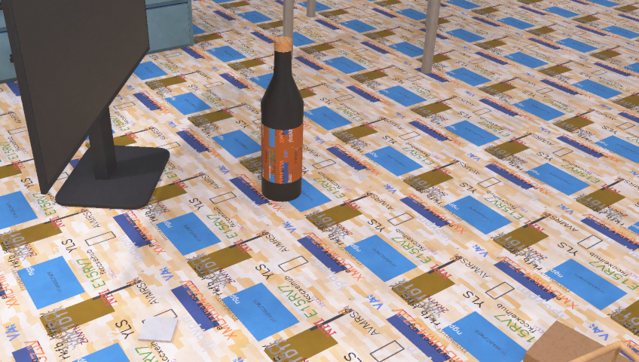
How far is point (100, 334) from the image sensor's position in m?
0.967

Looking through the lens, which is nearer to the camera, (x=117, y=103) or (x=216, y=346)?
(x=216, y=346)

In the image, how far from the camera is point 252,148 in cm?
144.5

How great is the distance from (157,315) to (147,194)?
31.8 centimetres

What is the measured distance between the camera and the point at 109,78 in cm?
124.4

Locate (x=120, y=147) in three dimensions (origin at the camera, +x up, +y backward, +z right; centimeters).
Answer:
(6.9, -140.7, -40.8)

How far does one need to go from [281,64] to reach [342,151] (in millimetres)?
339

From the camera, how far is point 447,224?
48.48 inches

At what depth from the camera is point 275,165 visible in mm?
1234

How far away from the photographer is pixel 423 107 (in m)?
1.649

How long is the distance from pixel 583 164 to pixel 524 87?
39.3 centimetres

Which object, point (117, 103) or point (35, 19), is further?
point (117, 103)

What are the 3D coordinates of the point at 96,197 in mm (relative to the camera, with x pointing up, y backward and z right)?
(-29, -1246, -407)

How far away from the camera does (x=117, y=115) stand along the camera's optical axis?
1.554 metres

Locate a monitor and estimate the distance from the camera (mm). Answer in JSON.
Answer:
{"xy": [77, 94], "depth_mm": 1095}

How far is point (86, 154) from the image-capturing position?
54.25 inches

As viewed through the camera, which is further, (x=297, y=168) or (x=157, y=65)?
(x=157, y=65)

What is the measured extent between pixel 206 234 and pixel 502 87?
0.956 metres
